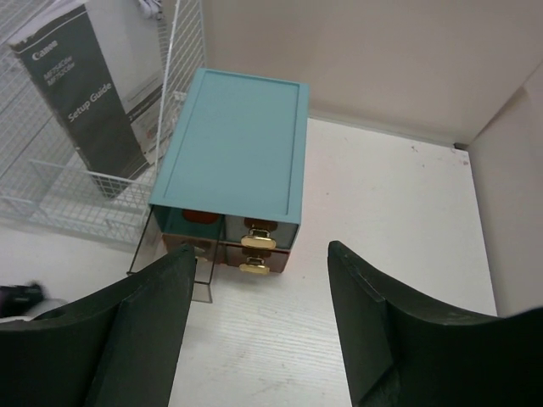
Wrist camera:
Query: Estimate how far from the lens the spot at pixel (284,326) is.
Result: 440 millimeters
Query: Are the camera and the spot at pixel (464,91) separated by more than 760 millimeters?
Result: No
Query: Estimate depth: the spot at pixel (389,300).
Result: 80 millimeters
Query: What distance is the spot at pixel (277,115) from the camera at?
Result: 437 millimeters
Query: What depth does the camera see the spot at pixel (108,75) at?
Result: 404 millimeters
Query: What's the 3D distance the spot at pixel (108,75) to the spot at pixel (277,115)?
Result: 212 millimeters
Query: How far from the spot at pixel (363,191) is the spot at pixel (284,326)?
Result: 264 millimeters
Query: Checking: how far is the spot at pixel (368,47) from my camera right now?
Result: 544 millimeters
